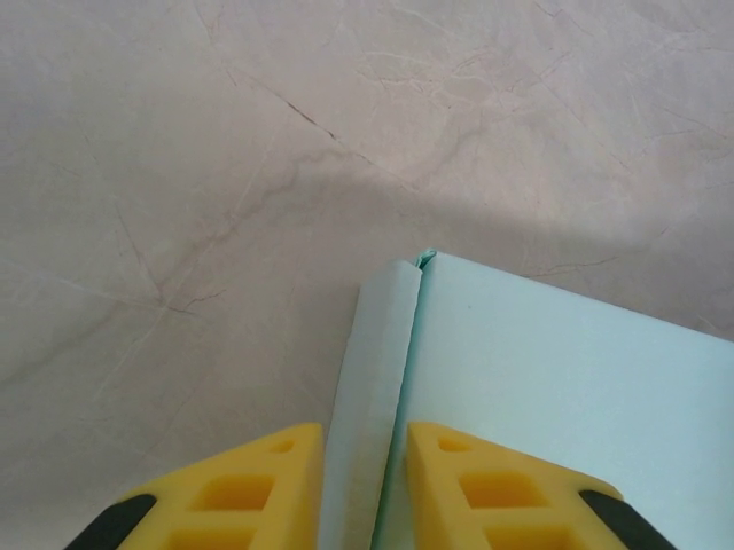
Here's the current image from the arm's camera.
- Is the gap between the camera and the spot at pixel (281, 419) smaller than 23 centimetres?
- Yes
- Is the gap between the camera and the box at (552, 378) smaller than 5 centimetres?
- No
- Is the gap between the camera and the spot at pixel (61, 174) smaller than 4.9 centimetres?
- No
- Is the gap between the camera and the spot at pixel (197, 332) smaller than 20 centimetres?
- Yes
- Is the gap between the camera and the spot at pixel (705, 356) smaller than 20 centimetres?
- Yes
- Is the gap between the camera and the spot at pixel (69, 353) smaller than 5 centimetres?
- No
